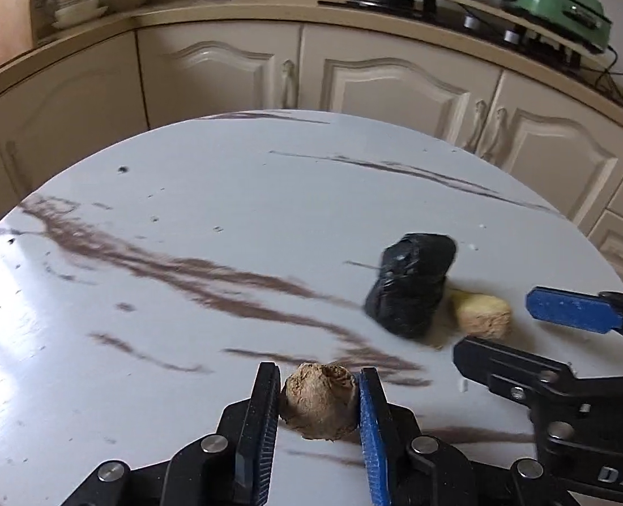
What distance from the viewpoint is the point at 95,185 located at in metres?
0.282

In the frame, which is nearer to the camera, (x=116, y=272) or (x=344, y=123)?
(x=116, y=272)

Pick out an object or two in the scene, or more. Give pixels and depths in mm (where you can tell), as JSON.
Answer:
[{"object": "crumpled black bag", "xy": [408, 292], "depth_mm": 186}, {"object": "green appliance", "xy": [558, 4]}, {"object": "round white marble table", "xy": [133, 356], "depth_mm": 175}]

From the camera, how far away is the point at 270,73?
2.346ft

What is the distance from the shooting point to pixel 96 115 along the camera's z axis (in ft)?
2.187

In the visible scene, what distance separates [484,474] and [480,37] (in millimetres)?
795

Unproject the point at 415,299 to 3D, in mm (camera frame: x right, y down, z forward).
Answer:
(56, 25, 185)

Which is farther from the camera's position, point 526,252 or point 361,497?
point 526,252

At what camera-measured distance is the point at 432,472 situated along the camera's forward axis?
62mm

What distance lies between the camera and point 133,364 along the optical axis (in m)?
0.172

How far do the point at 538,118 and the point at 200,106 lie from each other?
78.7 cm

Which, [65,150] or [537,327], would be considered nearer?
[537,327]

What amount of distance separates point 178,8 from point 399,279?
80.7 cm

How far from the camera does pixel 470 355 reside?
149mm

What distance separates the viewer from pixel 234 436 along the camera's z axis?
0.079 meters

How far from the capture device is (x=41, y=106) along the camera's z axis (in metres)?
0.499

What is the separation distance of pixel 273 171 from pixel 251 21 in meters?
0.541

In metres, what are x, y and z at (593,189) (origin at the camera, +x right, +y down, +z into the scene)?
(0.721, -0.182, 0.698)
